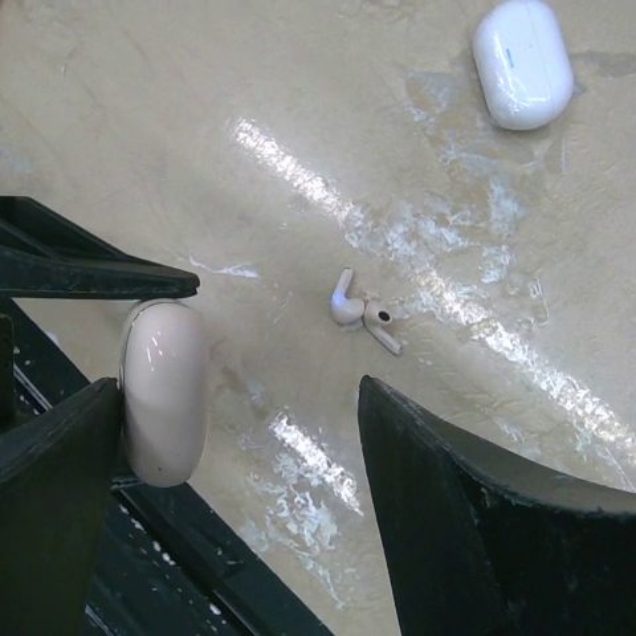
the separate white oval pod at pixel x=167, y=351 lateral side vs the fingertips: Left.
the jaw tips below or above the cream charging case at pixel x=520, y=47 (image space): Below.
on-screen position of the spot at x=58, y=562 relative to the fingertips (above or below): Below.
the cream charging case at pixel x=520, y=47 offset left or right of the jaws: Right: 0.14 meters.
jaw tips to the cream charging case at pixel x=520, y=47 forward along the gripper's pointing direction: 0.19 meters.
